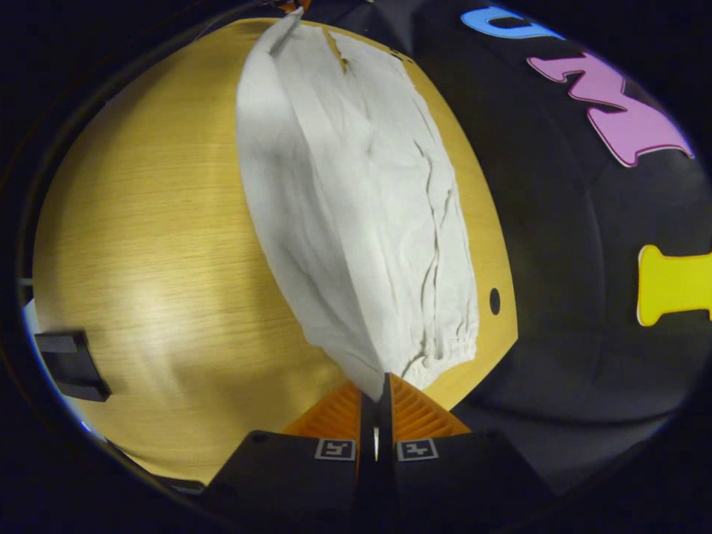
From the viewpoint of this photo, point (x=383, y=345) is 8 in away.
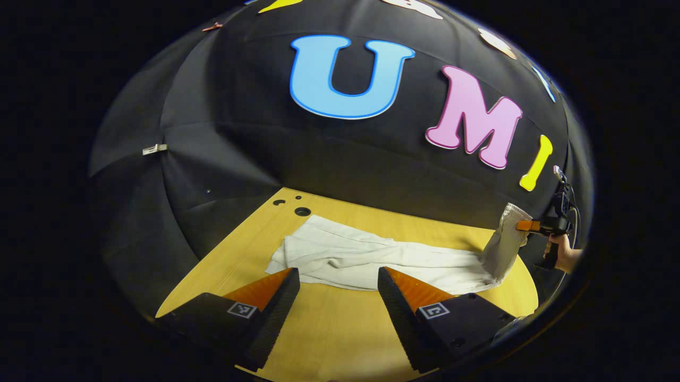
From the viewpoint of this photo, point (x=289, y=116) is 17 in away.
